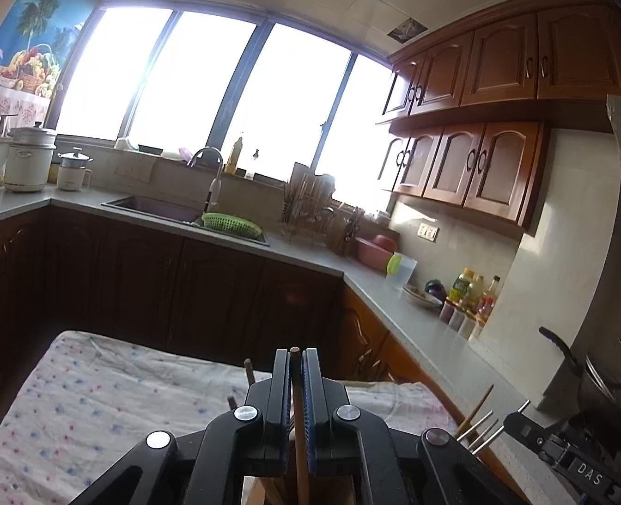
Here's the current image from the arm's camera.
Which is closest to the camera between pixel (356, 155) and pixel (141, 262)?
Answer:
pixel (141, 262)
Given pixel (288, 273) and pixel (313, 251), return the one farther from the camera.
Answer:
pixel (313, 251)
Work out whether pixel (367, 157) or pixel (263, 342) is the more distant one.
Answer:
pixel (367, 157)
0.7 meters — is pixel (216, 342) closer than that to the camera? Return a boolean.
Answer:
false
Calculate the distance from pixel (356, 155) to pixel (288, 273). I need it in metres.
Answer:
approx. 1.1 meters
